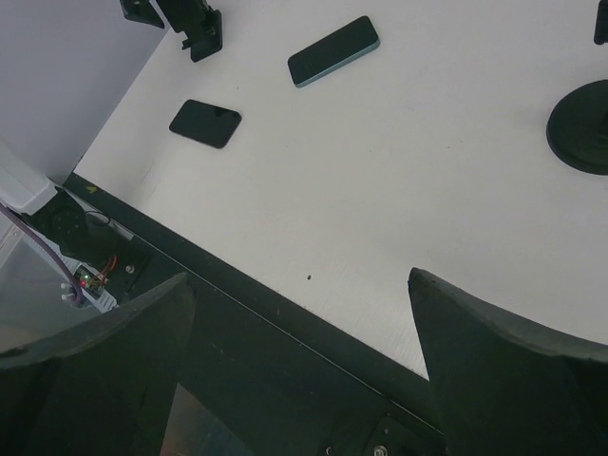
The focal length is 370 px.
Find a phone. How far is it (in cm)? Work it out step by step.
Position in the image: (357, 38)
Edge pixels: (291, 73), (374, 29)
Size in the image = sqrt((374 - 291)^2 + (73 - 29)^2) = 94 px
Physical size ≈ 14.3 cm
Distance from the camera = focal length * physical size / size in the image = 370 * 14.3 / 94 = 56.3 cm
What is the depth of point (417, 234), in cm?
43.3
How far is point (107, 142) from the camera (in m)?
0.75
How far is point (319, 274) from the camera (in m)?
0.46
